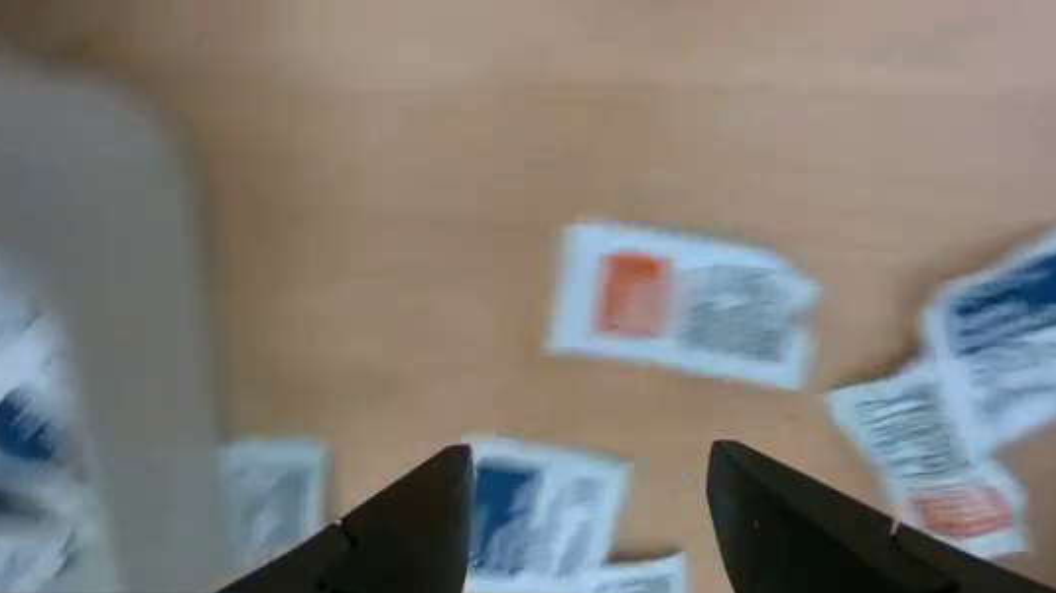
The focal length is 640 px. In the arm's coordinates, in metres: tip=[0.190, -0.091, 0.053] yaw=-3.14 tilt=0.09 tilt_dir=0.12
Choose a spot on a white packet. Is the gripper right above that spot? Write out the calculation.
White packet: pixel (684, 302)
Going straight down, the gripper lands at: (589, 351)
Gap right in the image ~ 0.023 m
Gap up in the image ~ 0.013 m
Image right, in the arm's axes = (cos(yaw), sin(yaw)) = (cos(-3.14), sin(-3.14)) = (-1.000, -0.002)
Image up, in the arm's axes = (-sin(yaw), cos(yaw)) = (0.002, -1.000)
Move = gap right * image right + gap up * image up = 0.023 * (-1.000, -0.002) + 0.013 * (0.002, -1.000) = (-0.023, -0.013) m
Target = tip + move = (0.190, -0.091) + (-0.023, -0.013) = (0.167, -0.104) m
Length of the move = sqrt((-0.023)**2 + (-0.013)**2) = 0.026 m
Lined up (within 0.02 m)? 0.026 >= 0.02, so no
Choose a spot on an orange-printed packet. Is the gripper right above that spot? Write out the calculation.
Orange-printed packet: pixel (954, 495)
Going straight down, the gripper lands at: (589, 351)
Gap right in the image ~ 0.098 m
Gap up in the image ~ -0.037 m
Image right, in the arm's axes = (cos(yaw), sin(yaw)) = (cos(-3.14), sin(-3.14)) = (-1.000, -0.002)
Image up, in the arm's axes = (-sin(yaw), cos(yaw)) = (0.002, -1.000)
Move = gap right * image right + gap up * image up = 0.098 * (-1.000, -0.002) + (-0.037) * (0.002, -1.000) = (-0.098, 0.037) m
Target = tip + move = (0.190, -0.091) + (-0.098, 0.037) = (0.092, -0.054) m
Length of the move = sqrt((-0.098)**2 + 0.037**2) = 0.105 m
Lined up (within 0.02 m)? 0.105 >= 0.02, so no
